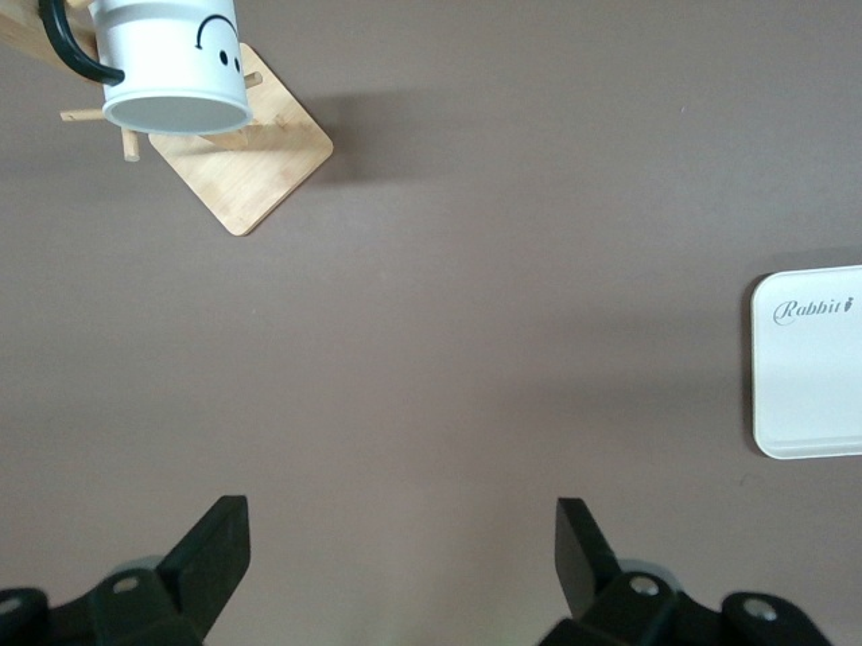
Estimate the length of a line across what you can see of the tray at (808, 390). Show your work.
True size ≈ 22.2 cm
Edge pixels: (802, 271), (802, 459)
Size in the image = 459 - 271 = 188 px
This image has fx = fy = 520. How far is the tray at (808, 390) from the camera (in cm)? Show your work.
Distance from the camera = focal length * true size / size in the image = 520 * 22.2 / 188 = 61.4 cm
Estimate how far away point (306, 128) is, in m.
0.594
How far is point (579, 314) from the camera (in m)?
0.611
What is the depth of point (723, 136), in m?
0.577
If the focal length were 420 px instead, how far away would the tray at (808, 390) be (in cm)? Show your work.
Distance from the camera = focal length * true size / size in the image = 420 * 22.2 / 188 = 49.6 cm
